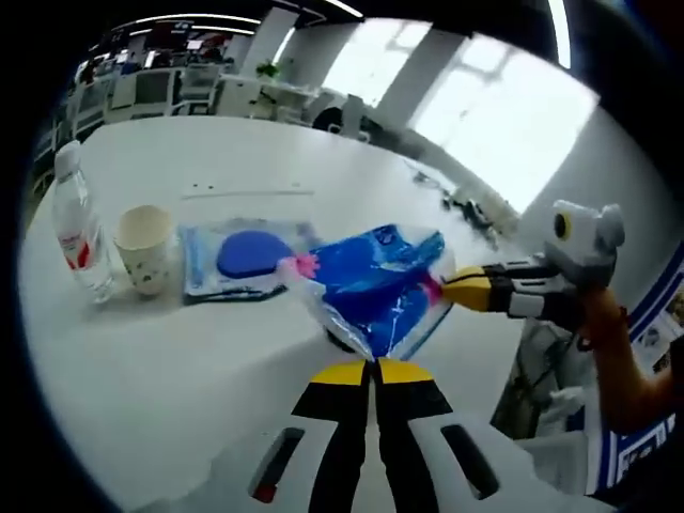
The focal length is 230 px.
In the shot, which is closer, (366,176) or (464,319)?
(464,319)

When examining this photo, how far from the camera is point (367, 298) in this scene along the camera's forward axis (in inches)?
5.71

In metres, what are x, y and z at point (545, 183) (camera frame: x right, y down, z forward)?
(1.712, -0.760, 1.547)

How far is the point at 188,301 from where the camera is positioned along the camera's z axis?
19.6cm

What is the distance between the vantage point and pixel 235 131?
0.554 meters

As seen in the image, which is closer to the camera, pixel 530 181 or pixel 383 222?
pixel 383 222

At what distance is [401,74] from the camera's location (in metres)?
2.294

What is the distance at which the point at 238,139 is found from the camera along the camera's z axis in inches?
20.62

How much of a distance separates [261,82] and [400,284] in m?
3.292

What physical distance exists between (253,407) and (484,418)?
0.337 m

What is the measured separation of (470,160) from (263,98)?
3.582 m

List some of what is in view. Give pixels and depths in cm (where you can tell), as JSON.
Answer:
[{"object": "water bottle", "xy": [73, 227]}, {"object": "blue plastic bag", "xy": [374, 280], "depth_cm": 15.6}, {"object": "paper cup", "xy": [145, 247]}, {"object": "white table", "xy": [160, 353]}]

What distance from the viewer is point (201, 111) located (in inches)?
66.58

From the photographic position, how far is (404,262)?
179mm

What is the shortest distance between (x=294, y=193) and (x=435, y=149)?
7.725 ft

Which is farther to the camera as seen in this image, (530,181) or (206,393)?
(530,181)

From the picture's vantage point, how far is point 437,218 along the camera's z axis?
78.6 cm

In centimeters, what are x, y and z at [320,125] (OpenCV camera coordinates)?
(-47.6, -145.2, 204.1)
